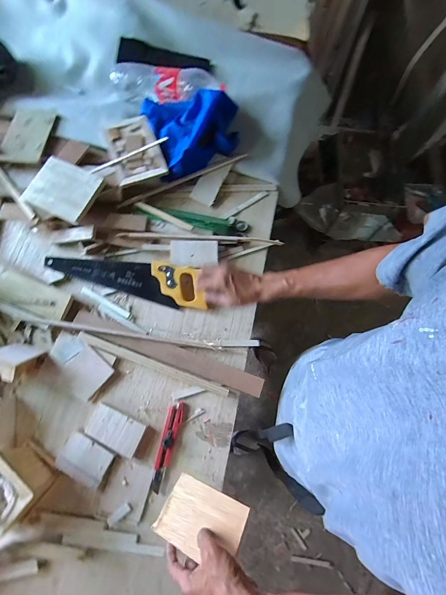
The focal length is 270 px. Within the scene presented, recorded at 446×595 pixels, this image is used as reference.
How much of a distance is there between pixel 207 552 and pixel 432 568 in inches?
12.63

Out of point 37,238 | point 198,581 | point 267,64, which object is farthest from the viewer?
point 267,64

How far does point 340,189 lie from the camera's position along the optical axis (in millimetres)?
1425

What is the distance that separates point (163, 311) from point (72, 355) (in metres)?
0.223

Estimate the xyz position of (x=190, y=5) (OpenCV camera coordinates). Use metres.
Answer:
(-0.124, -1.098, 1.007)

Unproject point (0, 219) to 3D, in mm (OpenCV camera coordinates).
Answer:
(-570, -200, 684)

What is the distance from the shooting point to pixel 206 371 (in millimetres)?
600

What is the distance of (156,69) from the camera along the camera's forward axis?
2.411ft

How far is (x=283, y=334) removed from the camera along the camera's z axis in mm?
1447

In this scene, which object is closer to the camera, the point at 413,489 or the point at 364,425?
the point at 413,489

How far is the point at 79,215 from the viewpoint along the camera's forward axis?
0.658m

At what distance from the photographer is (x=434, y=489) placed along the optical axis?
0.178 metres

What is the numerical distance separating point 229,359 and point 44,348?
43.2cm

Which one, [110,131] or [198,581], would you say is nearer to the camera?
[198,581]

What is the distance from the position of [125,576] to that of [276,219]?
1.468m

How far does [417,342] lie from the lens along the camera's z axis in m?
0.225

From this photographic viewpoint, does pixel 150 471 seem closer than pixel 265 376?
Yes

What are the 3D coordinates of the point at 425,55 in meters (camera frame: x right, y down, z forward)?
(0.885, -1.055, 1.167)

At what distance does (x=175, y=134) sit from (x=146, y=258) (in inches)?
13.84

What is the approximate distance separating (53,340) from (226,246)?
0.473m

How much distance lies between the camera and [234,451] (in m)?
1.263

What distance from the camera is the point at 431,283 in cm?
26.7

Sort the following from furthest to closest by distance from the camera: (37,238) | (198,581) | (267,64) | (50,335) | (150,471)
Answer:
(267,64) → (37,238) → (50,335) → (150,471) → (198,581)
